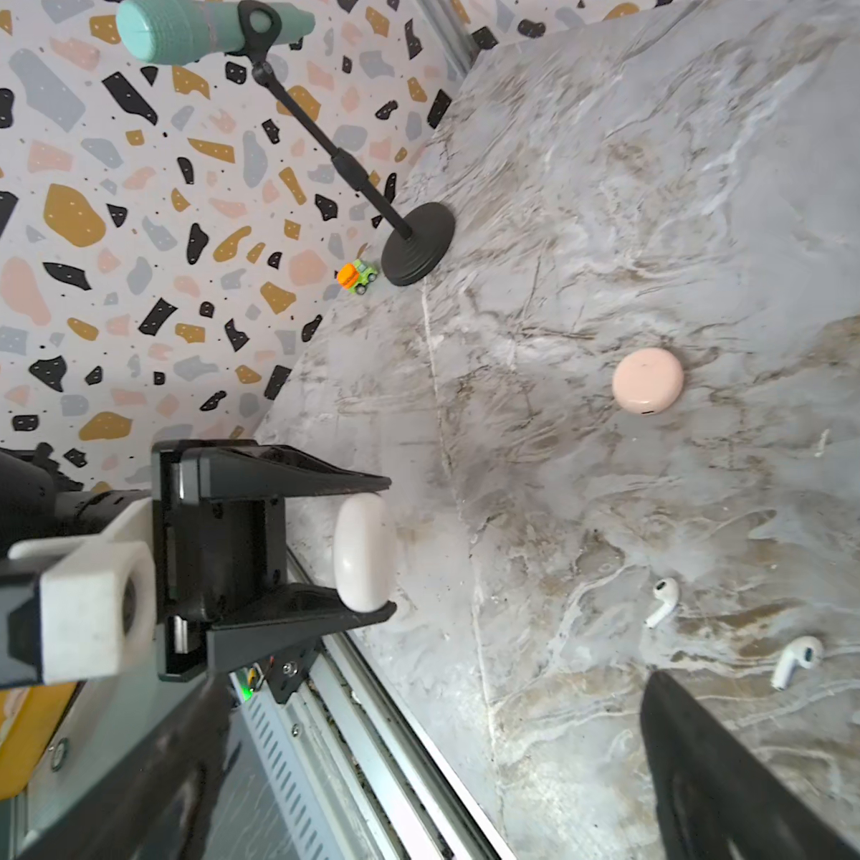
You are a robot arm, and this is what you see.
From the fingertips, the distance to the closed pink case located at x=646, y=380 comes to 317 millimeters.
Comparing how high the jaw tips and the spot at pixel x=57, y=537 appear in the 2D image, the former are lower.
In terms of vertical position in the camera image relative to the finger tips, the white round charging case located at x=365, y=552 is further up.
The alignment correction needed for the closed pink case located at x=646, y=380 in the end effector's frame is 160 millimeters right and 46 millimeters down.
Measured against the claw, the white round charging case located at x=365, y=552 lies left.
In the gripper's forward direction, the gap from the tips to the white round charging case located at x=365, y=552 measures 95 millimeters.
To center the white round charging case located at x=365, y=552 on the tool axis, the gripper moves 27 millimeters left and 46 millimeters down.
